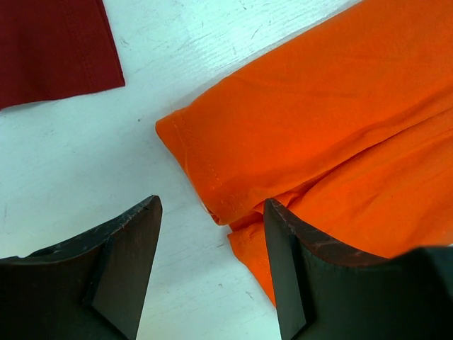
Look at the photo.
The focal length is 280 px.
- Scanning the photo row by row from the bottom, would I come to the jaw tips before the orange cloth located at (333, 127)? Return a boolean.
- True.
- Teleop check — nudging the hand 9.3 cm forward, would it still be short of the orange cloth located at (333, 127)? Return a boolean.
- False
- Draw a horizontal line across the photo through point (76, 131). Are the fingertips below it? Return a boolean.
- True.
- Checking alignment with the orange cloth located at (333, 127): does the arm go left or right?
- Right.
